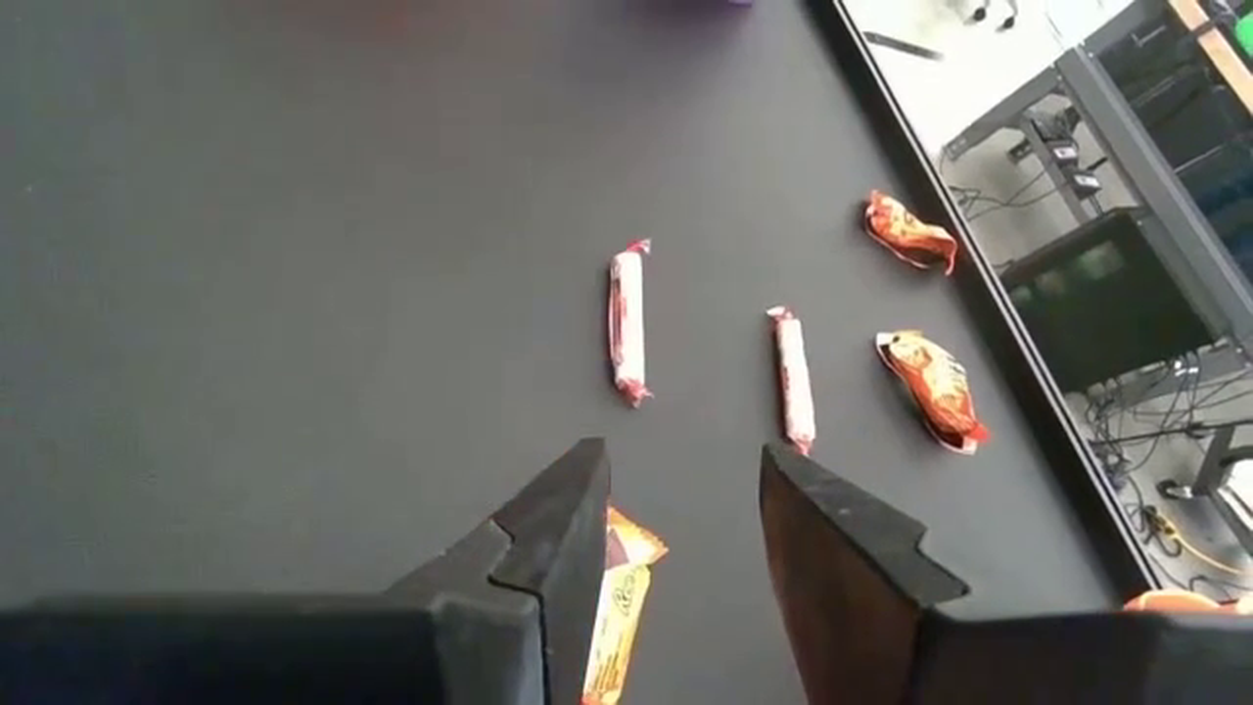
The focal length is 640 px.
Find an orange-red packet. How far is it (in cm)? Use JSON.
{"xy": [921, 243], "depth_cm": 41.7}
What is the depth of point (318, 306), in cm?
22.0
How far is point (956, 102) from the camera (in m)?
3.007
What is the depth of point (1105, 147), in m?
2.374
